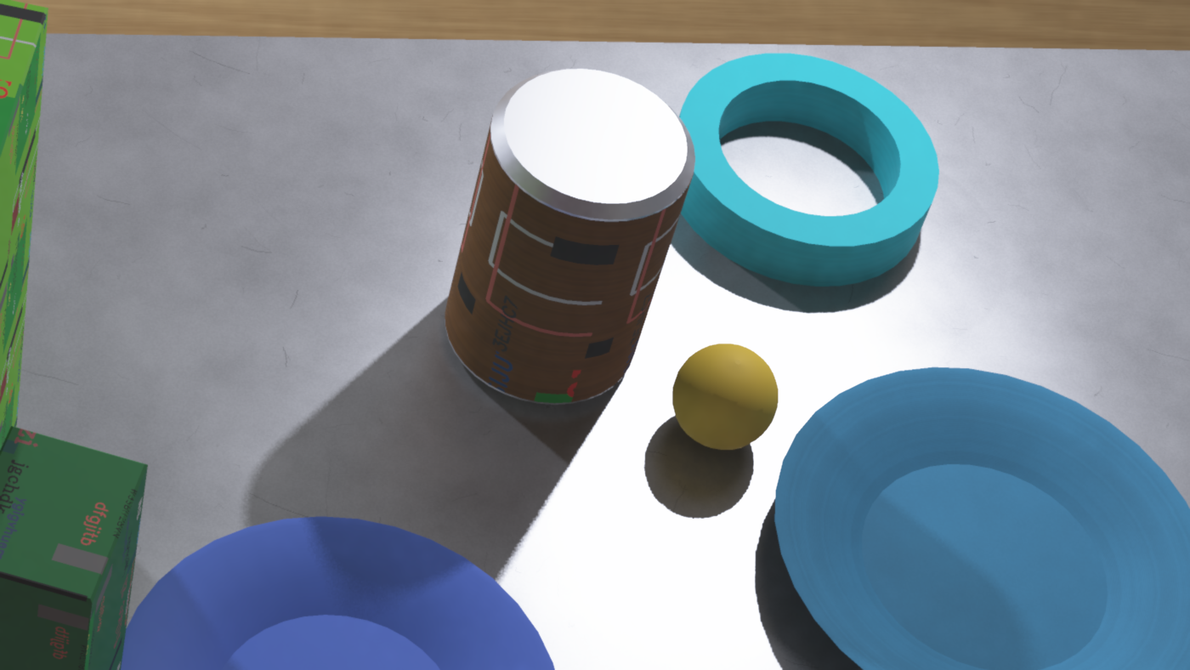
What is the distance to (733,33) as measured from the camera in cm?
219.8

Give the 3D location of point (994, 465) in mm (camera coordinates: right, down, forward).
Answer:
(152, 50, 1075)

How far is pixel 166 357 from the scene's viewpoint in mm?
1035

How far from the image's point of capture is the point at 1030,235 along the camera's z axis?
3.834 ft

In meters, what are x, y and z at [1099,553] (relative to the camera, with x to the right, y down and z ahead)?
(0.189, 0.082, 1.058)

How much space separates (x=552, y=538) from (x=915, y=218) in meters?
0.217

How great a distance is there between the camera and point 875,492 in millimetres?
1054

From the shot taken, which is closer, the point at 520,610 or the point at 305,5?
the point at 520,610

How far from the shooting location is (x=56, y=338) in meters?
1.030

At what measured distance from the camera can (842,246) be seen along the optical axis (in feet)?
3.637

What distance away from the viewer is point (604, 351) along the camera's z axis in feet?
3.401

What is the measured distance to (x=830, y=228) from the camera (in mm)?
1113

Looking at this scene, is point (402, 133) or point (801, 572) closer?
point (801, 572)

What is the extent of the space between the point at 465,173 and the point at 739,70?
125 millimetres

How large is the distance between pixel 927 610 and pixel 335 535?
0.714ft

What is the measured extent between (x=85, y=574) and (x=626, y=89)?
344mm

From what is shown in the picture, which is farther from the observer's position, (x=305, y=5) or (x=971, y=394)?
(x=305, y=5)

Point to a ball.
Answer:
(725,396)
